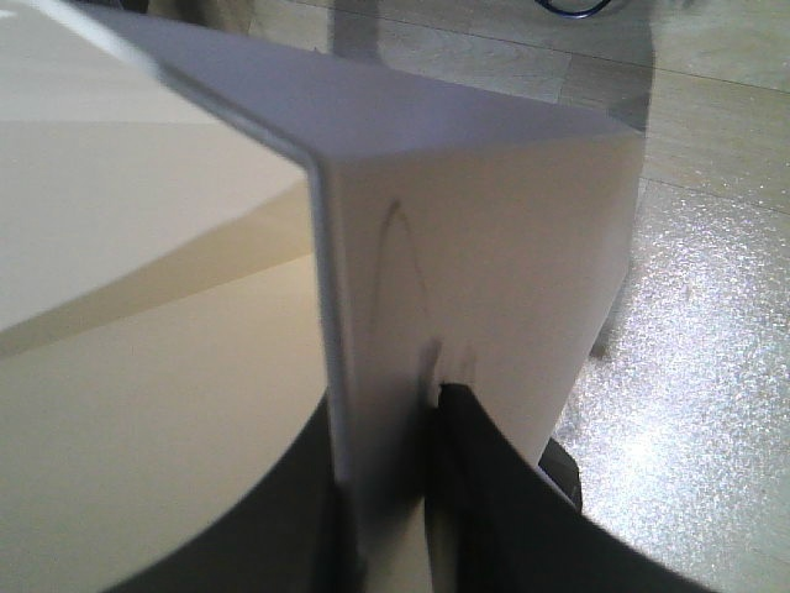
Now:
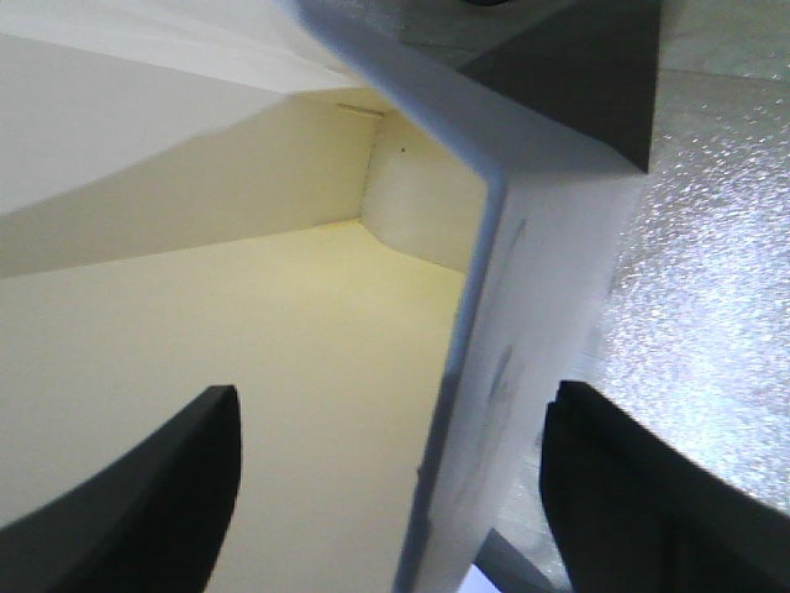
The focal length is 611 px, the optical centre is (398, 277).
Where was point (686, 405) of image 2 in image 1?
[701, 330]
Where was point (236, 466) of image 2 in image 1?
on the gripper
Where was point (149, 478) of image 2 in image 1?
on the gripper
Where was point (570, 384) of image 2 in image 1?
on the gripper
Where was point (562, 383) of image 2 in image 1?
on the gripper
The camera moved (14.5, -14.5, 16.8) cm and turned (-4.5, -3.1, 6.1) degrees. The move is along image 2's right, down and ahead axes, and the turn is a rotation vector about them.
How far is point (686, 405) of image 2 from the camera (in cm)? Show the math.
Same point in image 1: (701, 330)
Lens distortion: small
Without the rotation = (701, 330) rotated by (4.5, 3.1, -6.1) degrees = (744, 248)
Parallax in y = 248 - 405 = -157 px
Pixels from centre = 248 - 277 = -29 px
Depth = (focal length * move down - pixels from centre * move ahead) / parallax = (611 * (-14.5) - (-29) * 16.8) / (-157) = (-8859.5 - (-487.2)) / (-157) = -8372.3 / (-157) = 53.3 cm
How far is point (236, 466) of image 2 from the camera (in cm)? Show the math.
Same point in image 1: it moves with the camera, so can't triangulate
Depth by eye ≈ 11.0 cm
